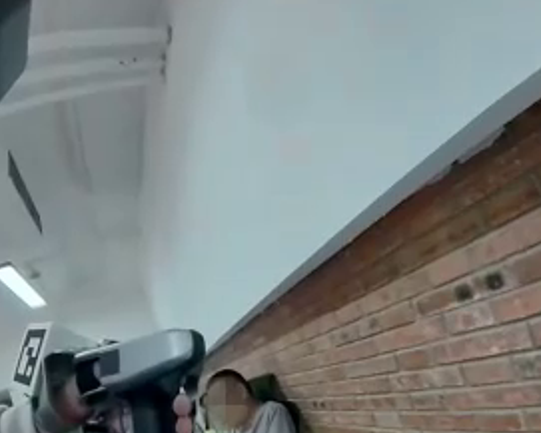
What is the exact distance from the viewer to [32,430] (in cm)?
17.9

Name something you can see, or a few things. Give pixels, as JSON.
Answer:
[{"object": "seated person", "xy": [240, 430]}]

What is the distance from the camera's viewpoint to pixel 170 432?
0.596 feet

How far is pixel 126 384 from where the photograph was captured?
179 millimetres

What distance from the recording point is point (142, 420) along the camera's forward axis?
0.181 metres

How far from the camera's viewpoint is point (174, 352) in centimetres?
18.6

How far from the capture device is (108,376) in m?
0.181
